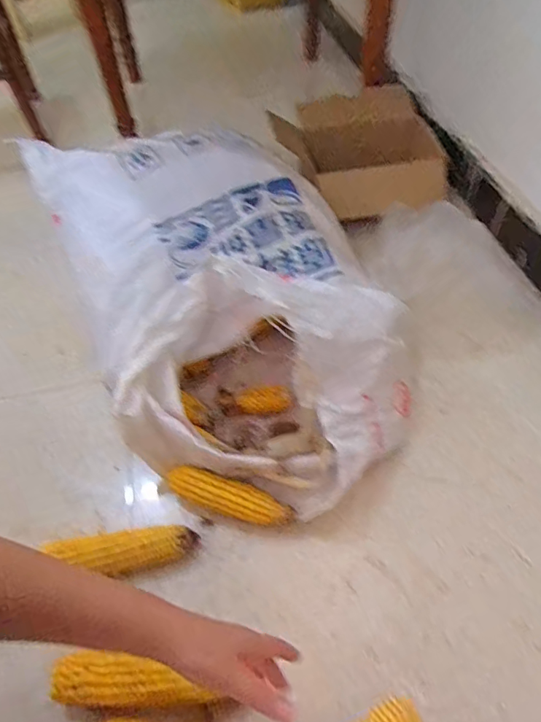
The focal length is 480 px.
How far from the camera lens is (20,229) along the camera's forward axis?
1162mm

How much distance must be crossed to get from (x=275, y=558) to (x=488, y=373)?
46.9cm

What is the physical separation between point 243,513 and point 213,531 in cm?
5.1

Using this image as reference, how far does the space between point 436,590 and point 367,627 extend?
102 mm

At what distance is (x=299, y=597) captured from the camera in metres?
0.628

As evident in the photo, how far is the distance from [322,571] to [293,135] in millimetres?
1004

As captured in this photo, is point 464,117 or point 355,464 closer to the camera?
point 355,464

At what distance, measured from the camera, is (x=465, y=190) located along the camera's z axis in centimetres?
113.4

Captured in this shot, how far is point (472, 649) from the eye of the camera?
1.923 ft

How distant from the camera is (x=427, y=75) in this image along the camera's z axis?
1.229 m

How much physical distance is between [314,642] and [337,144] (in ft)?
3.653

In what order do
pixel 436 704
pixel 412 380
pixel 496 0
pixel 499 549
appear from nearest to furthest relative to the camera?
pixel 436 704 < pixel 499 549 < pixel 412 380 < pixel 496 0

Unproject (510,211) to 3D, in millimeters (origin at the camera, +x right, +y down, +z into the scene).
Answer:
(507, -317, 1025)

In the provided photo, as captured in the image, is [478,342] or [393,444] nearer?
[393,444]

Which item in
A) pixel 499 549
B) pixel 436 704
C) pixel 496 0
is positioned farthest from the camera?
pixel 496 0

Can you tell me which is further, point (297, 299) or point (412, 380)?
point (412, 380)

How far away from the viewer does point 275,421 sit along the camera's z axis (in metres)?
0.784

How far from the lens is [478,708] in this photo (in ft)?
1.833

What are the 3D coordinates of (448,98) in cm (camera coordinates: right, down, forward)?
(45.6, -67.3, 124.0)

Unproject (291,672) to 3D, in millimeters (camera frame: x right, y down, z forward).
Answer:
(25, 372, 579)

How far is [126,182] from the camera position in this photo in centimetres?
91.8

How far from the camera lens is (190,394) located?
2.638 feet

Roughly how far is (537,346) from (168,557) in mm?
688
